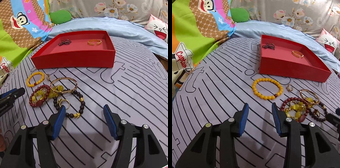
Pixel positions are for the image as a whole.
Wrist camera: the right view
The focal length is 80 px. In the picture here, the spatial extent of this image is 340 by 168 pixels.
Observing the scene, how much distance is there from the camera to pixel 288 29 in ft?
2.84

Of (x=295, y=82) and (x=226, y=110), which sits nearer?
(x=226, y=110)

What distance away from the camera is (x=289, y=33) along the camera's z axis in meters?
0.60

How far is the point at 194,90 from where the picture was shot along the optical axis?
0.14 metres

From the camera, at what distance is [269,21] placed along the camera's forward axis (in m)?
0.95

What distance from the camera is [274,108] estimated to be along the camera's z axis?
4.02 inches

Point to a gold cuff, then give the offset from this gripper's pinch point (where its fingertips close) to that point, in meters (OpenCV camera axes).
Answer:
(297, 53), offset (0.199, -0.185, 0.205)

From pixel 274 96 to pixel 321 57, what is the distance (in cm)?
66.2

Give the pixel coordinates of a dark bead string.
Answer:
[268, 46]

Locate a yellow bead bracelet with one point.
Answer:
[267,89]

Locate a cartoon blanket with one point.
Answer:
[182,38]

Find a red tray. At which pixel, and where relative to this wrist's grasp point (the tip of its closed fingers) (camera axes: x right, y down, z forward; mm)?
(292, 67), offset (81, -75, 45)

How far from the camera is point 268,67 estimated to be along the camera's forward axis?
181 mm

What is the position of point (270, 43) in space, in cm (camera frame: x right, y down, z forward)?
(6.8, -20.0, 34.7)

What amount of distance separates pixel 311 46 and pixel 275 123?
66.0cm

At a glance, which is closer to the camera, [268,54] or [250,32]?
[268,54]

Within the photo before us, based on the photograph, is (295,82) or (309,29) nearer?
(295,82)

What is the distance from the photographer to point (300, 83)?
0.19 m

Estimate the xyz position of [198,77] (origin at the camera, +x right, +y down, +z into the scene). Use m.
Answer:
(-0.151, -0.017, 0.170)

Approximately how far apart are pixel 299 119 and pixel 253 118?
0.09m

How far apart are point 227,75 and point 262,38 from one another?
26.3 centimetres

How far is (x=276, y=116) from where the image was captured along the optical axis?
89mm

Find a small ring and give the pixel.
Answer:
(289, 88)
